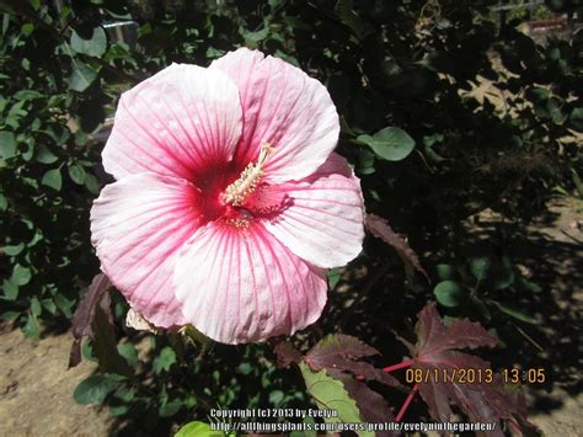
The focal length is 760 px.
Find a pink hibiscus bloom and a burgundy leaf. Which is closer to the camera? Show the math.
Pink hibiscus bloom: at (226, 197), depth ≈ 57.6 cm
Burgundy leaf: at (347, 358), depth ≈ 67.0 cm
Depths: 57.6 < 67.0
Closer: pink hibiscus bloom
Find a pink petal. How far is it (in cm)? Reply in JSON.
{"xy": [144, 239], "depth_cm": 52.1}
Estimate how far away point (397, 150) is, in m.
0.716
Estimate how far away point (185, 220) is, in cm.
54.2
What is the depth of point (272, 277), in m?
0.526
